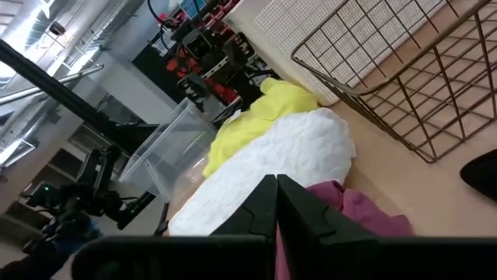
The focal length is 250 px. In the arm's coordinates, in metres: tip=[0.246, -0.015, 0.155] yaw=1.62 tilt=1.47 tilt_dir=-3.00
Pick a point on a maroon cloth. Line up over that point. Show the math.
Maroon cloth: at (365, 214)
Spot straight below the gripper: below the picture
Gap right in the picture ≈ 0.006 m
Gap up in the picture ≈ 0.050 m
Picture right, in the arm's axes = (cos(yaw), sin(yaw)) = (cos(1.62), sin(1.62)) = (-0.049, 0.999)
Picture up, in the arm's axes = (-sin(yaw), cos(yaw)) = (-0.999, -0.049)
Move = gap right * picture right + gap up * picture up = 0.006 * (-0.049, 0.999) + 0.050 * (-0.999, -0.049) = (-0.050, 0.004) m
Target = tip + move = (0.246, -0.015) + (-0.050, 0.004) = (0.196, -0.011) m
Length of the move = sqrt((-0.050)^2 + 0.004^2) = 0.050 m
Lined up already (within 0.02 m)? 0.050 >= 0.02, so no
